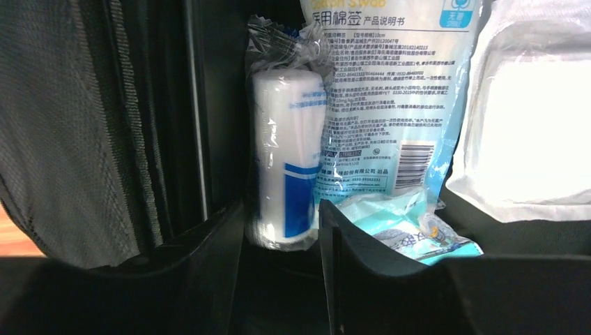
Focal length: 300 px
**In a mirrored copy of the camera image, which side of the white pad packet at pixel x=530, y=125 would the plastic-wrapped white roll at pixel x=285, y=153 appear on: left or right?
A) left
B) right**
B)

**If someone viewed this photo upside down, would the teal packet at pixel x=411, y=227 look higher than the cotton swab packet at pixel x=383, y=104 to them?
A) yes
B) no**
A)

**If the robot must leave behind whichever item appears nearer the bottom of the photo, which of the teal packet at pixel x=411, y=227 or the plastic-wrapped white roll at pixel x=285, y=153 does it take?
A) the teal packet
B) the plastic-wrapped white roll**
B)

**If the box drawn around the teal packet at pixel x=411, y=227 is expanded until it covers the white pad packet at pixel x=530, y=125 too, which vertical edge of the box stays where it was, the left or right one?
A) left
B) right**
A)

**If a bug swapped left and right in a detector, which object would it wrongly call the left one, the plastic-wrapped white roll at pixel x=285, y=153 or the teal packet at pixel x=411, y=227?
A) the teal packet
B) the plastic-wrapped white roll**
A)

